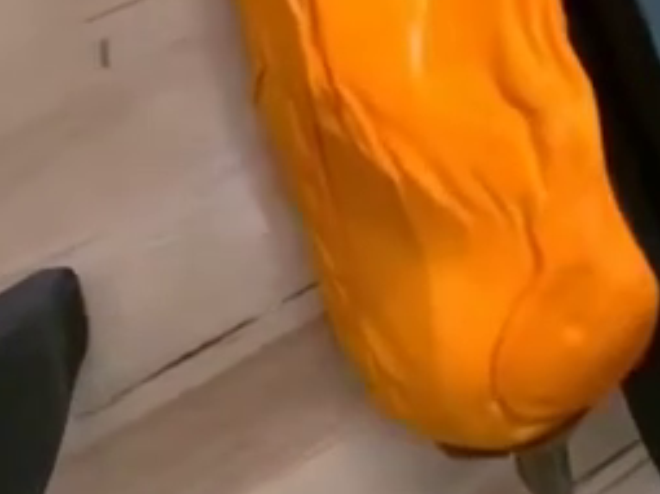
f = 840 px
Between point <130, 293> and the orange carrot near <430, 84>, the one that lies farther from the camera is point <130, 293>.
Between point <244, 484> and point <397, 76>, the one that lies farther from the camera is point <244, 484>.
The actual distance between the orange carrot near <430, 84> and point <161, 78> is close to 0.041 metres.
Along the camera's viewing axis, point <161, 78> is 0.112 metres out.
